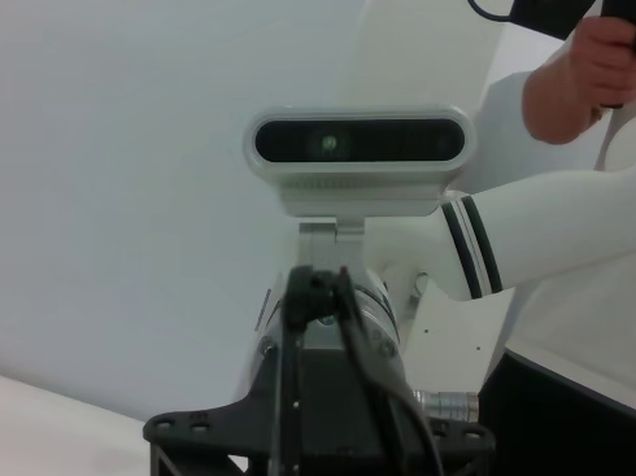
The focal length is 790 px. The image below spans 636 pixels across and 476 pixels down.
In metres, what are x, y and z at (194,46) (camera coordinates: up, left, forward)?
(0.180, 0.116, 0.734)

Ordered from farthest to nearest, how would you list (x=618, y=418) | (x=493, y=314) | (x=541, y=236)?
(x=493, y=314)
(x=618, y=418)
(x=541, y=236)

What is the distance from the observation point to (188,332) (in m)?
0.75

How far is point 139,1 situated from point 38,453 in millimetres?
408

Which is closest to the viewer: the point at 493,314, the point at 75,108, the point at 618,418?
the point at 75,108

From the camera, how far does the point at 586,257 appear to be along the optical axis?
1.585ft

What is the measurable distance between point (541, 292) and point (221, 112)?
459 mm

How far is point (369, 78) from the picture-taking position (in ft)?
5.77

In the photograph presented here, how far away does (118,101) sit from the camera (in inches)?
28.83

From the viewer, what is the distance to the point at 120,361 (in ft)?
2.46

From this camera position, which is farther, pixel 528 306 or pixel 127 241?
pixel 528 306

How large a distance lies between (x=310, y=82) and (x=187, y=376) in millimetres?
305

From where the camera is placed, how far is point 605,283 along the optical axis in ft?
2.90

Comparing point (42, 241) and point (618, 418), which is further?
point (618, 418)

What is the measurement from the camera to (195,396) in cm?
76.0

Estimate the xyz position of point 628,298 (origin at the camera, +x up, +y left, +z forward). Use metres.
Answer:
(-0.064, -0.328, 0.860)

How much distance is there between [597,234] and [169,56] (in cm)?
43.4

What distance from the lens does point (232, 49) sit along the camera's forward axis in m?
0.74

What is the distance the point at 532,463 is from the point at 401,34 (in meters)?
1.08

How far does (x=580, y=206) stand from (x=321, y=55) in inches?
13.61

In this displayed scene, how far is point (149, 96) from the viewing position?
0.73 metres

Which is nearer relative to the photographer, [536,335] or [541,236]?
[541,236]

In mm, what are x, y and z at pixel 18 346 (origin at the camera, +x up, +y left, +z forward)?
(-103, 281, 739)
